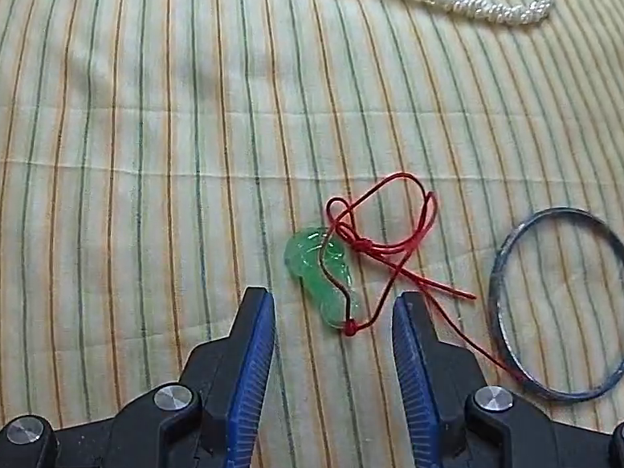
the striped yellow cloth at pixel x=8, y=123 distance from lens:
13.8 cm
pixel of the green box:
No green box in this image
